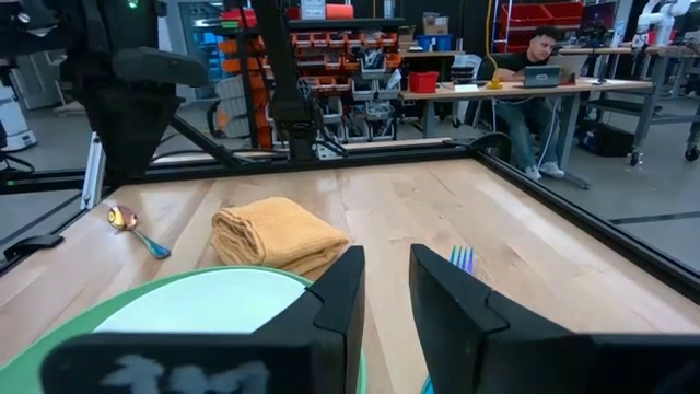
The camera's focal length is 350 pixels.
**Question:** relative to the green plate at column 20, row 371, is the blue fork at column 463, row 252 down or up in the photo
**Answer:** up

**Question:** Which sideways move, left or right, gets the gripper away from the blue fork at column 463, row 252?
**Answer:** left

**Question:** From the camera's view, does the blue fork at column 463, row 252 sit to the right or to the left of the green plate at column 20, row 371?
**Answer:** right

**Question:** With respect to the blue fork at column 463, row 252, where is the green plate at column 20, row 371 in depth from the camera: closer or farther?
**Answer:** closer

